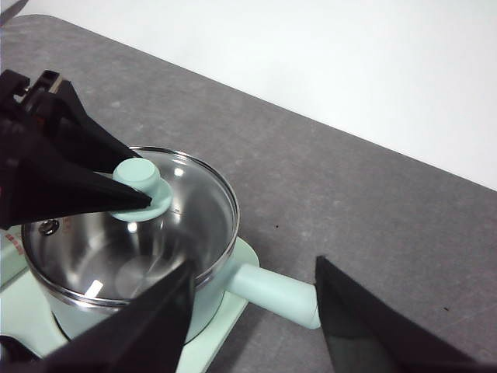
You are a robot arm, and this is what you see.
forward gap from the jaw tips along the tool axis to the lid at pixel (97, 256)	0.142 m
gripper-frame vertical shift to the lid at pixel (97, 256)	down 0.085 m
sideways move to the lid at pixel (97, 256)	left 0.128 m
